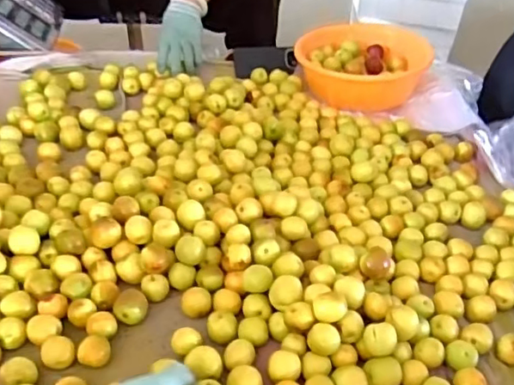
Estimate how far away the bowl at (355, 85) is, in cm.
110.9
